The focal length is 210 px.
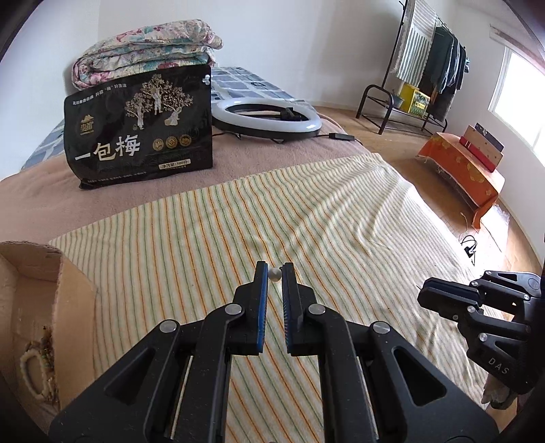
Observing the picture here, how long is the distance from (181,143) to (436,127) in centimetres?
334.1

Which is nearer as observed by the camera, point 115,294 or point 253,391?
point 253,391

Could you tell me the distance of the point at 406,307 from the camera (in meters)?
0.183

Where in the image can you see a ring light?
[267,117]

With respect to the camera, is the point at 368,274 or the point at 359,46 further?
the point at 359,46

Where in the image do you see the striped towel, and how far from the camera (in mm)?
[306,218], 247 mm

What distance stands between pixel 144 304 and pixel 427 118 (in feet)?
8.841

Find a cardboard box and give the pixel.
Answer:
(73,296)

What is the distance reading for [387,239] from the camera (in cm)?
25.0

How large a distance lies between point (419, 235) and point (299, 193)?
200mm

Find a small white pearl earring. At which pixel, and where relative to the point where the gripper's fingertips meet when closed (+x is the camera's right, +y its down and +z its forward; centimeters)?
[274,274], offset (0.1, 0.1, -0.8)

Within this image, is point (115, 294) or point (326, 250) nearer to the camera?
point (115, 294)

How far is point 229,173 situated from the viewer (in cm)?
29.6

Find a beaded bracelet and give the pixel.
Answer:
(35,371)

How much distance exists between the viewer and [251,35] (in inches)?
41.76

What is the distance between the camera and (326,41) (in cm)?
124.2

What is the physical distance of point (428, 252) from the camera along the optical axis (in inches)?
9.67

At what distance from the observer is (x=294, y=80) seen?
1.469 metres

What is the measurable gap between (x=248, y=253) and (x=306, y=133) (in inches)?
10.96

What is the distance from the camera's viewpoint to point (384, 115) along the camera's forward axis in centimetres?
193.2

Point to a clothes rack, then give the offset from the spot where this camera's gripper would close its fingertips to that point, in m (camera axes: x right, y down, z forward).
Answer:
[425, 68], offset (1.485, -1.459, 1.117)

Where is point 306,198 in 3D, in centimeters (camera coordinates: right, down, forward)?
(4.4, -2.2, 27.4)

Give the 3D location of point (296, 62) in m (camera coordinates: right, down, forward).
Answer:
(0.182, -1.205, 1.344)
